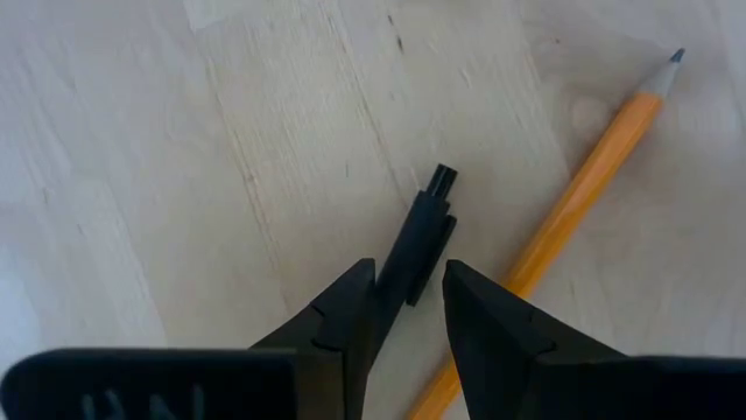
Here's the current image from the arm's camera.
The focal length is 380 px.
Q: What's the sideways direction that gets the gripper in line with the orange pencil at pixel (x=560, y=222)? Answer in JSON.
A: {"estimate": "right"}
Q: Consider the orange pencil at pixel (x=560, y=222). Is the black pen at pixel (x=422, y=238) to its right or its left in the image? Answer in JSON.
A: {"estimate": "left"}
